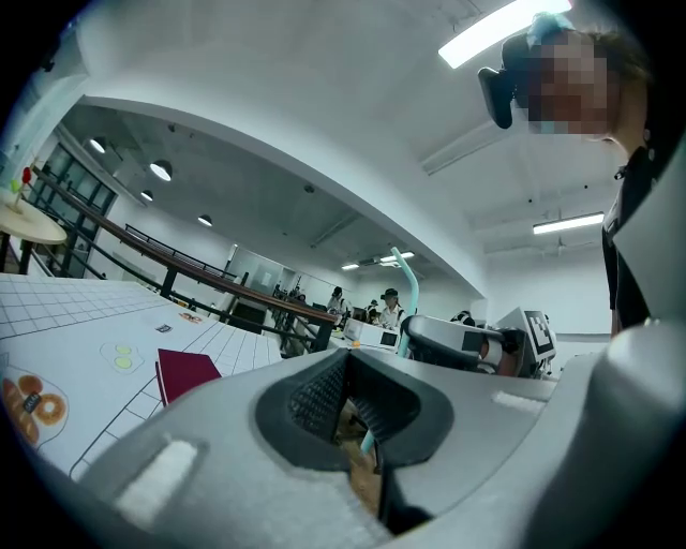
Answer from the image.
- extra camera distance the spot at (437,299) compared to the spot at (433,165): 1.95 m
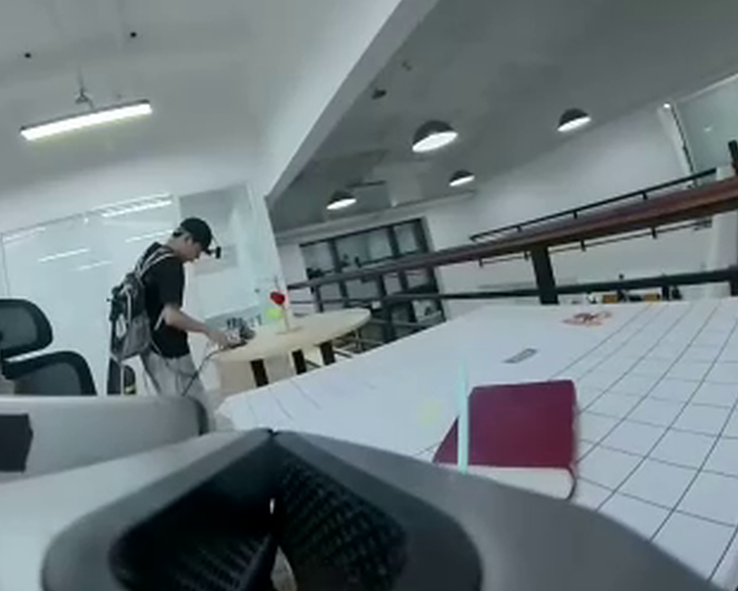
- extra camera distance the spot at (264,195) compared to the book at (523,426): 3.61 m
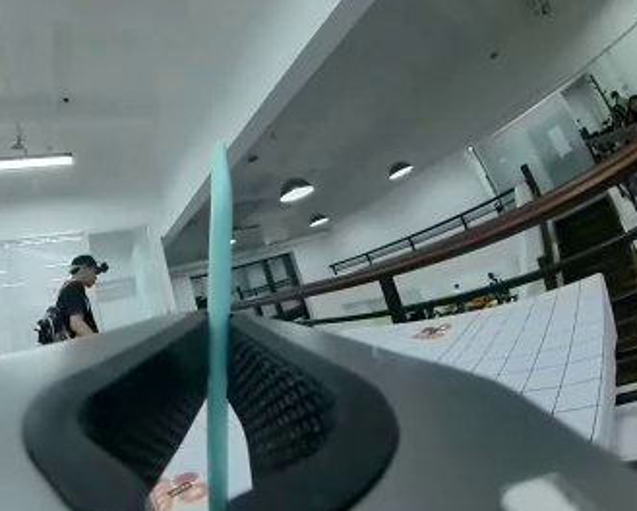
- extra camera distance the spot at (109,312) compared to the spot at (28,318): 0.90 m
